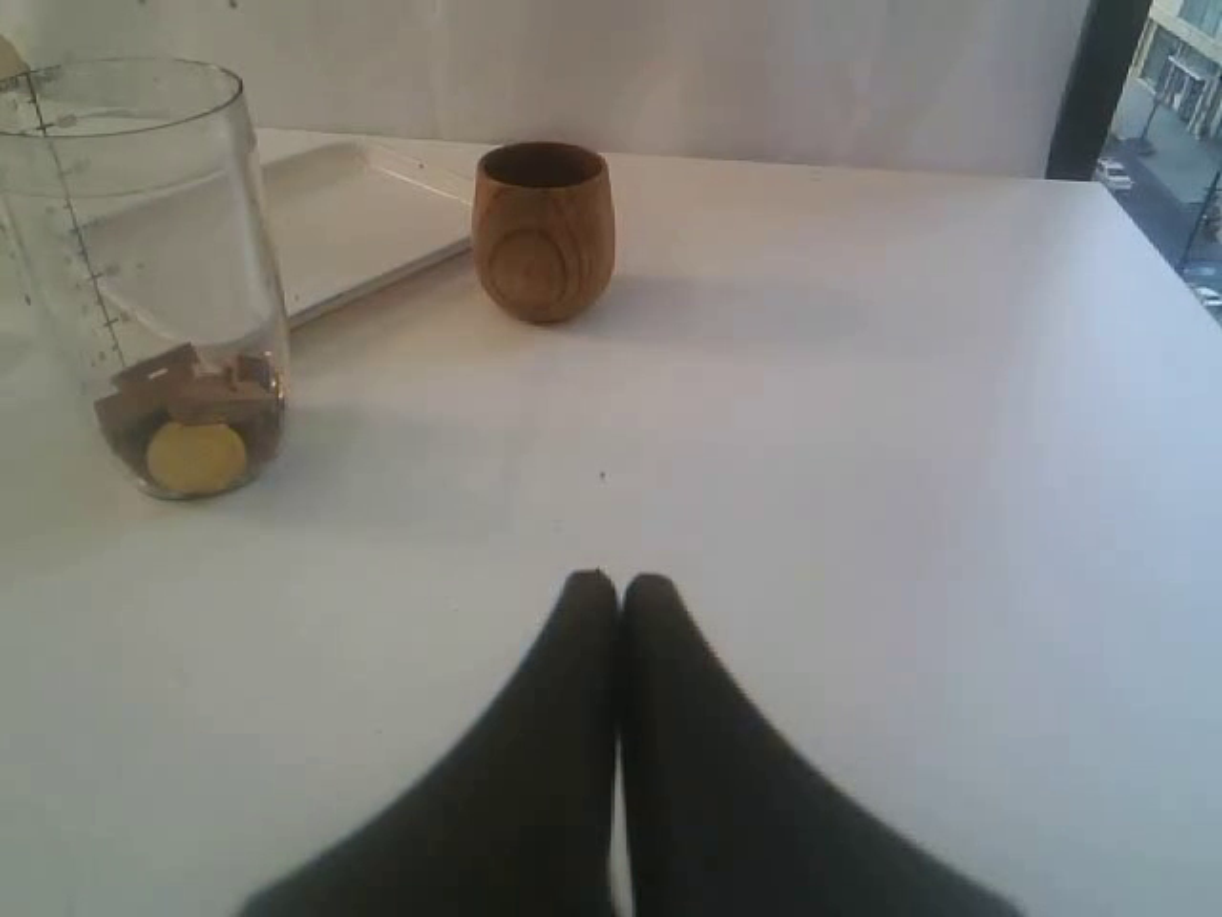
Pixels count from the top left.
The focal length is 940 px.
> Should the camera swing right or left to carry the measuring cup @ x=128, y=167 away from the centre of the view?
right
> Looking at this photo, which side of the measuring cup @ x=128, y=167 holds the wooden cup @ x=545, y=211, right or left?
right
